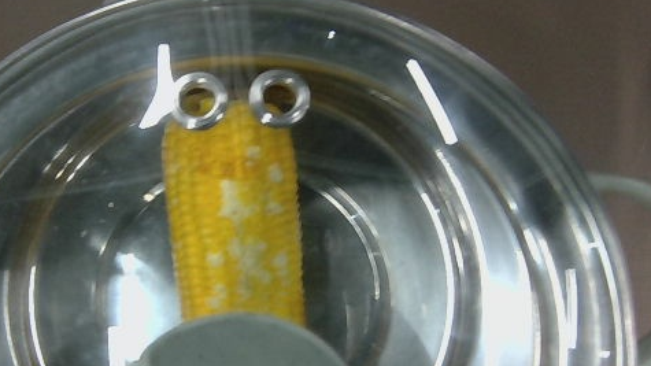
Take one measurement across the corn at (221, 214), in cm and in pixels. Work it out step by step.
Actual span ≈ 4.9 cm
Edges: (169, 218), (298, 210)
Span in pixels = √((298 − 169)² + (218 − 210)²) = 129 px
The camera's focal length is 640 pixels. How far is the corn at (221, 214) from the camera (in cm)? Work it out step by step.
Depth = focal length × actual span / span in pixels = 640 × 4.9 / 129 = 24.3 cm
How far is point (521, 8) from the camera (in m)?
0.312
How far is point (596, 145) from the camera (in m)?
0.321
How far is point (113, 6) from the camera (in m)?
0.187
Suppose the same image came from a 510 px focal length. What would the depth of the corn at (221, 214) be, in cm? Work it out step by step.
Depth = focal length × actual span / span in pixels = 510 × 4.9 / 129 = 19.4 cm
